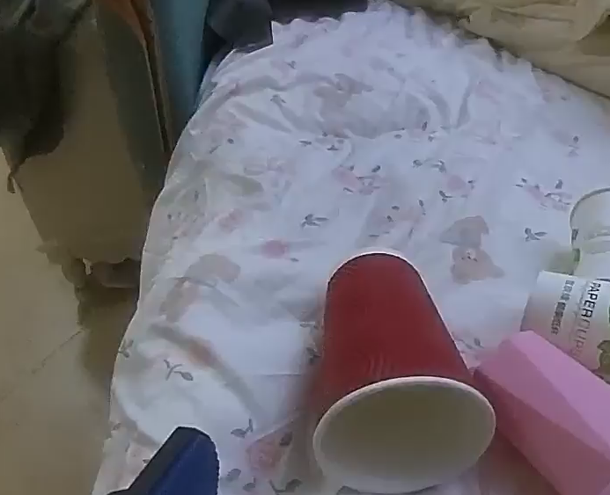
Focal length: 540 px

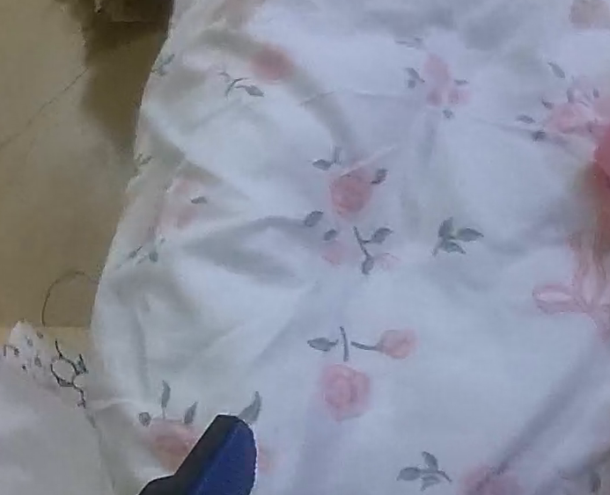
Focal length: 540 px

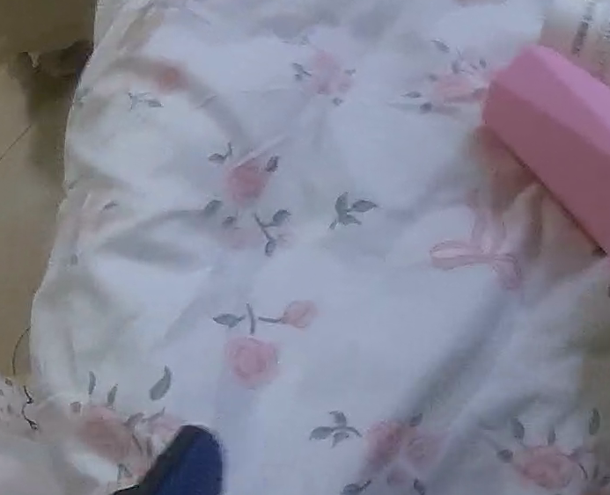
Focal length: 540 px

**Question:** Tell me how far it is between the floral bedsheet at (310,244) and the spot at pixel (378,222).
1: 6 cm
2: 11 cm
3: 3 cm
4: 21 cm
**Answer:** 3: 3 cm

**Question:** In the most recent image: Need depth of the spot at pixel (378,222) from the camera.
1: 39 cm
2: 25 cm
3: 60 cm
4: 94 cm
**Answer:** 2: 25 cm

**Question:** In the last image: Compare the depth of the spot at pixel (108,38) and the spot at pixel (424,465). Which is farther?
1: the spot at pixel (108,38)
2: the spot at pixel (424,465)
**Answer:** 1: the spot at pixel (108,38)

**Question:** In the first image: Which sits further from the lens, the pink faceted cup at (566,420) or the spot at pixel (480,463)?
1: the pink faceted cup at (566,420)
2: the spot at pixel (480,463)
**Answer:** 2: the spot at pixel (480,463)

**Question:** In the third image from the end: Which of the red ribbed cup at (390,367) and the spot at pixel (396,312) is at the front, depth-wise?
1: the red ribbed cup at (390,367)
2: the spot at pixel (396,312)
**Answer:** 1: the red ribbed cup at (390,367)

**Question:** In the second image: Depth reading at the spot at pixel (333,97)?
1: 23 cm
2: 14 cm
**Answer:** 1: 23 cm

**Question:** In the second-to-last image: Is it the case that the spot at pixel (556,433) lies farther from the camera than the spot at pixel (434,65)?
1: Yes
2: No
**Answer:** 2: No

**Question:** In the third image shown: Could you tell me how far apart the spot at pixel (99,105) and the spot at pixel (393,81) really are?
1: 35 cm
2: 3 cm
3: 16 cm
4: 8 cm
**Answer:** 3: 16 cm

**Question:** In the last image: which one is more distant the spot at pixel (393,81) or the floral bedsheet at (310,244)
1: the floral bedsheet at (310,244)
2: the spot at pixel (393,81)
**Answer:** 2: the spot at pixel (393,81)

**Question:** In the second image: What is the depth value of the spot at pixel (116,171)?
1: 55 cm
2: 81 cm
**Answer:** 2: 81 cm

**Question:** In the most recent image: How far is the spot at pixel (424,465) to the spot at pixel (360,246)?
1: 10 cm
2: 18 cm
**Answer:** 1: 10 cm

